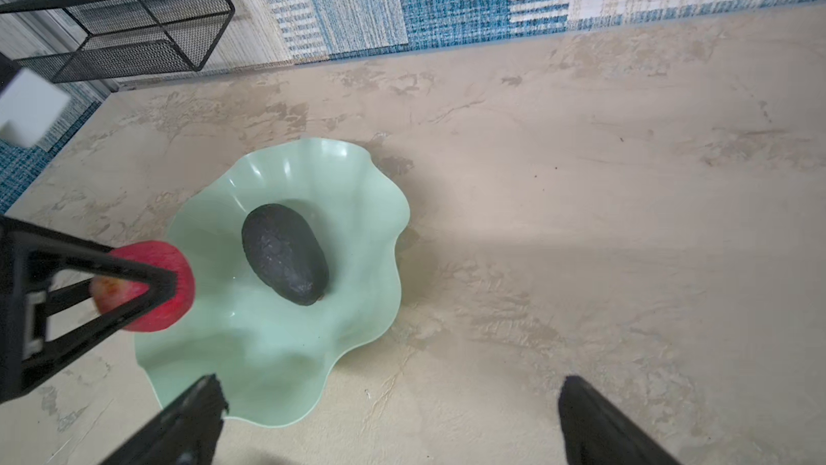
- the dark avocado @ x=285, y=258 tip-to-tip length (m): 0.09
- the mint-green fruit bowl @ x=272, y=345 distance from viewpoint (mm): 289
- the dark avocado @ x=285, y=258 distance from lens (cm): 28
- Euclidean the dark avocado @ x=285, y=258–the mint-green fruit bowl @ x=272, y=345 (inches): 3
